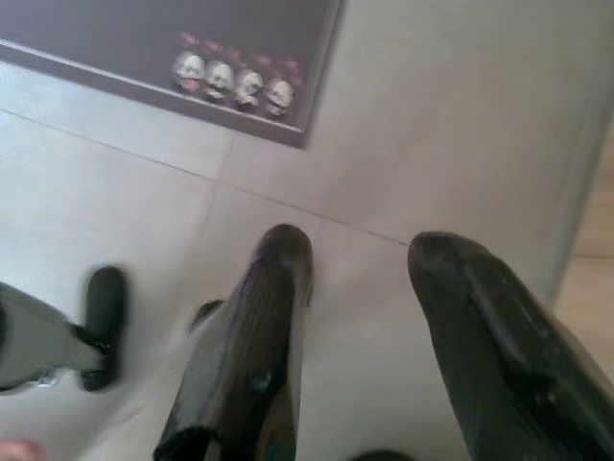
**Question:** Give me the range from the camera to pixel 105,193.
(A) 60.2 cm
(B) 29.0 cm
**Answer:** A

**Question:** If I drew a straight line from pixel 202,234 to pixel 305,212, how long would it be?
(A) 16.6 cm
(B) 35.8 cm
**Answer:** A

**Question:** What depth would a depth sensor at the camera report for pixel 270,36?
(A) 60.1 cm
(B) 116.9 cm
**Answer:** A

**Question:** How far from pixel 105,193 is pixel 270,36?
(A) 22.0 cm
(B) 35.4 cm
(C) 13.6 cm
(D) 8.4 cm
**Answer:** B

**Question:** What's the distance from my viewpoint to pixel 41,229?
(A) 30.6 cm
(B) 59.9 cm
**Answer:** B

**Question:** How far are pixel 14,143 and pixel 41,229 from each other?
(A) 8.9 cm
(B) 13.6 cm
**Answer:** B

